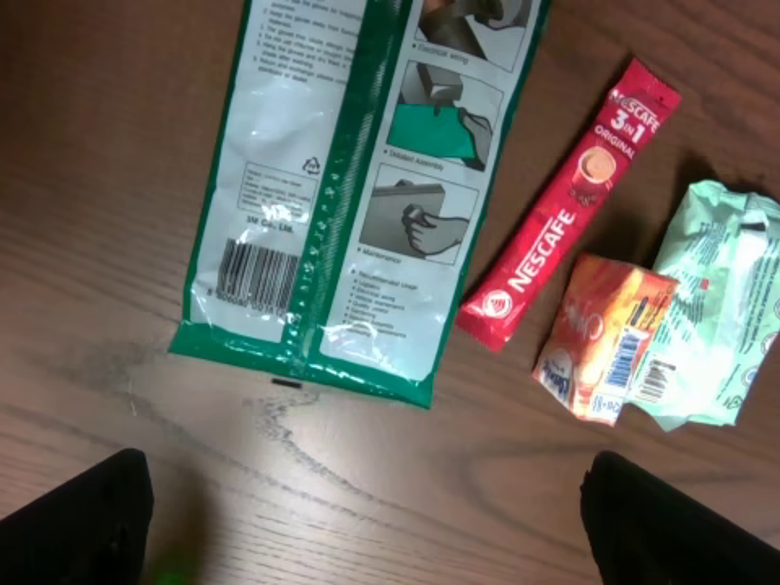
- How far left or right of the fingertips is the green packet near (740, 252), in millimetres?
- 189 millimetres right.
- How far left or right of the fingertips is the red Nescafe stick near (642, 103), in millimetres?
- 136 millimetres right.
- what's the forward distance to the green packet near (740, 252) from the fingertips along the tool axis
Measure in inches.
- About 6.8 inches.
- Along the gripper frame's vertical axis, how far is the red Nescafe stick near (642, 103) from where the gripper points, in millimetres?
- 43 millimetres up.
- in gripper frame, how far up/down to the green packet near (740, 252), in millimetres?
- 25 millimetres down.
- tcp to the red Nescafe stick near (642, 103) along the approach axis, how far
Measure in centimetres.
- About 20.0 centimetres.
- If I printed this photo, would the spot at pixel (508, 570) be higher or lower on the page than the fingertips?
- Lower.
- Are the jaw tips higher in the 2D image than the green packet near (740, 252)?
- No.
